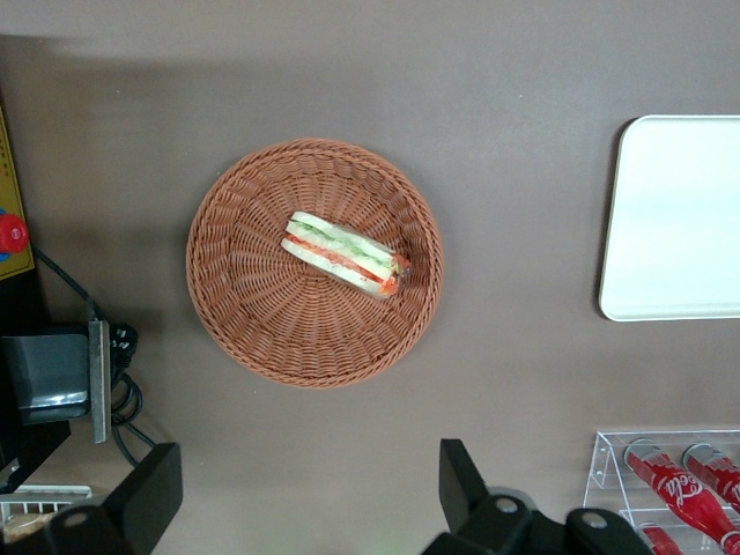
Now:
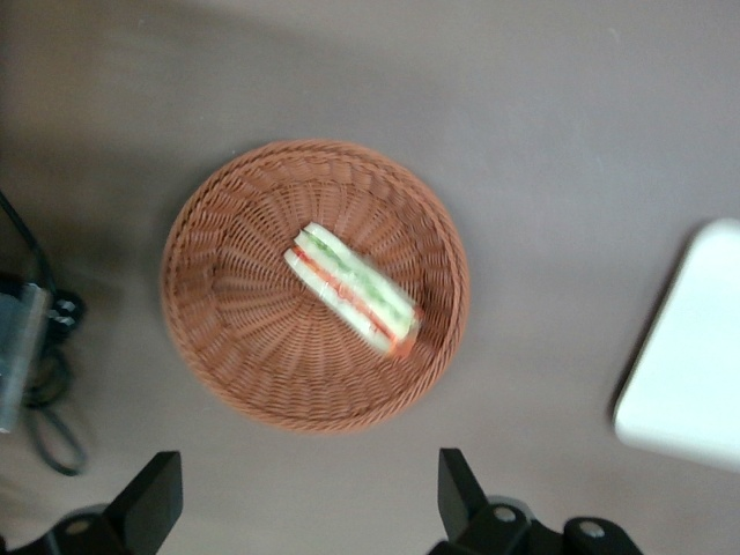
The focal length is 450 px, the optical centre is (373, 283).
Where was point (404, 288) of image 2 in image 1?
[386, 245]
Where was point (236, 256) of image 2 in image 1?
[244, 256]
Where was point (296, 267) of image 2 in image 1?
[292, 250]
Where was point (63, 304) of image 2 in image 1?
[120, 333]
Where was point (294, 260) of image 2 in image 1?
[289, 245]
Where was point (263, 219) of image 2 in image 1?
[256, 220]
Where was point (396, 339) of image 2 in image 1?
[383, 282]
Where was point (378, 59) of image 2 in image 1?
[312, 64]
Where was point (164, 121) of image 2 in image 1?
[157, 165]
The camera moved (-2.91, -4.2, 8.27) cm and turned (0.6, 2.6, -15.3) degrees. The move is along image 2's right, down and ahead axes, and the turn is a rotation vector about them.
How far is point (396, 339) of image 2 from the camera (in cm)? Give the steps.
Match in image 1: (383, 282)
Lens distortion: small
With the camera's turn undone = (383, 282) rotated by (-0.6, -2.6, 15.3) degrees = (362, 287)
Shift in y = 287 - 339 = -52 px
Pixels from centre = 287 - 283 = 4 px
Depth = (focal length · move down - pixels from centre · move ahead) / shift = (450 · (-4.2) - 4 · 8.27) / (-52) = (-1890 - 33.08) / (-52) = -1923.08 / (-52) = 37.0 cm
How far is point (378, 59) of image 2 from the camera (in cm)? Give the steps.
Match in image 1: (312, 64)
Lens distortion: small
With the camera's turn undone = (312, 64) rotated by (-0.6, -2.6, 15.3) degrees = (351, 58)
Shift in x = 351 - 378 = -27 px
Pixels from centre = 351 - 373 = -22 px
Depth = (focal length · move right - pixels from centre · move ahead) / shift = (450 · (-2.91) - (-22) · 8.27) / (-27) = (-1309.5 - (-181.94)) / (-27) = -1127.56 / (-27) = 41.8 cm
